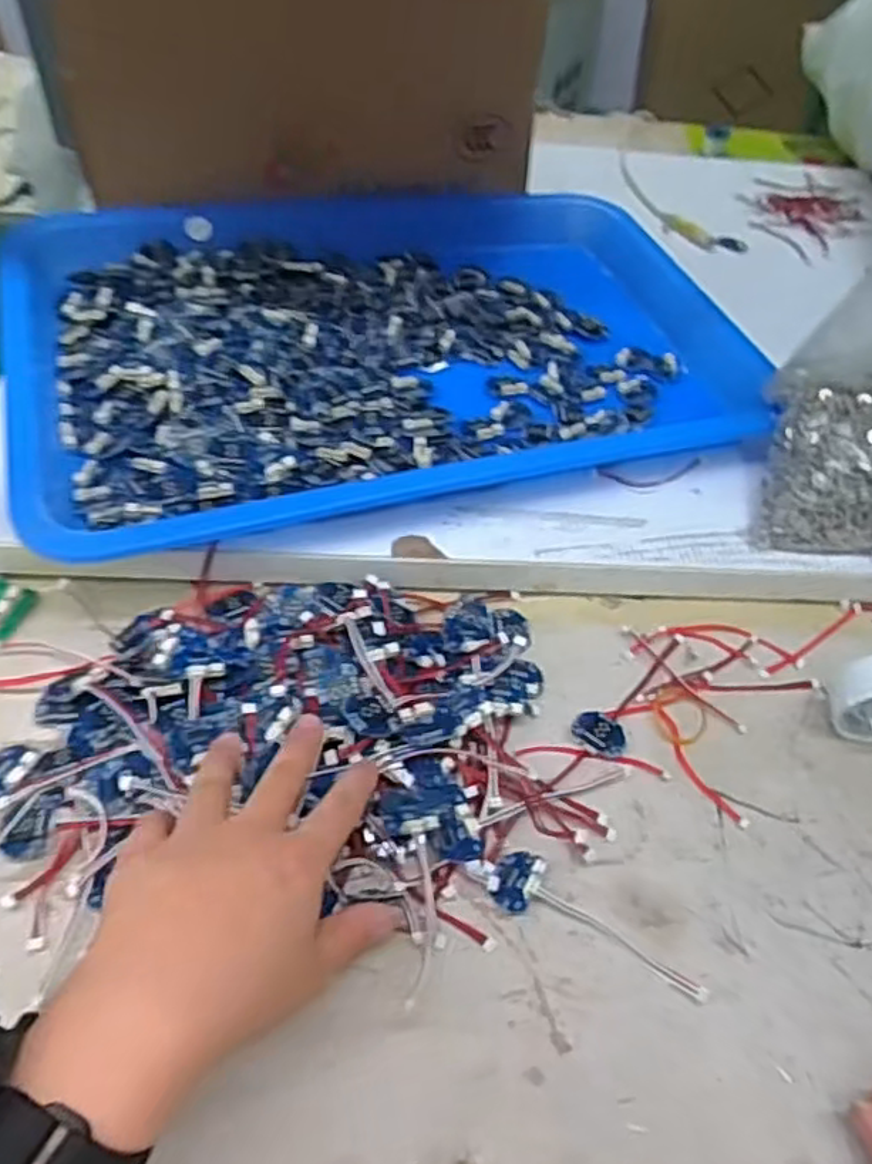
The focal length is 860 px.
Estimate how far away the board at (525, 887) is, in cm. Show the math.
Edge pixels: (506, 853), (697, 1003)
Actual span ≈ 10.7 cm
Apparent span = sqrt((697 - 506)^2 + (1003 - 853)^2) = 243 px
Distance = focal length * actual span / apparent span = 860 * 10.7 / 243 = 37.9 cm
